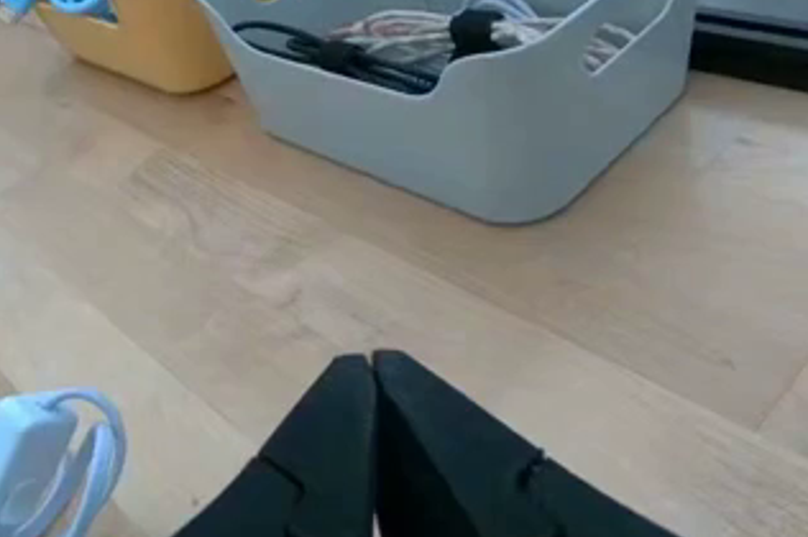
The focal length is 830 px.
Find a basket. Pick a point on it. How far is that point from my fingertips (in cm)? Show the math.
Where the fingertips would meet: pixel (365, 384), depth ≈ 10.9 cm
Basket: pixel (505, 139), depth ≈ 28.7 cm
Forward = object depth - fingertip depth = 28.7 - 10.9 = 17.8 cm
Right of the fingertips ≈ 6.6 cm
Down from the fingertips ≈ -5.5 cm
Total distance = √(forward² + right² + down²) = √(17.8² + 6.6² + (-5.5)²) = 19.8 cm
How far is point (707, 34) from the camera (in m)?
0.355
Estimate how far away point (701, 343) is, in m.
0.257
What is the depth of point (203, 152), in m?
0.434
